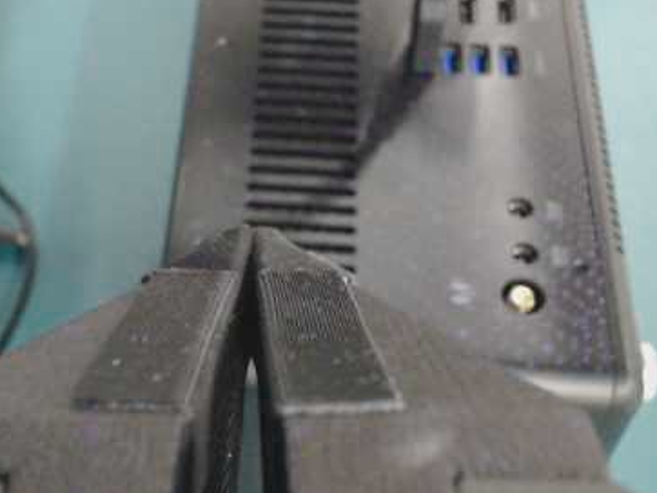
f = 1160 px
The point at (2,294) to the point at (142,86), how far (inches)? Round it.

5 in.

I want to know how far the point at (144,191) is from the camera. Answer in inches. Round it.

21 in.

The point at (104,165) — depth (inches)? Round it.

22 in.

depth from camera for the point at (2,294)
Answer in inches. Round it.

20 in.

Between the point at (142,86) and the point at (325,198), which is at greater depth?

The point at (142,86).

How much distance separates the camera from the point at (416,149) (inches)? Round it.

13 in.

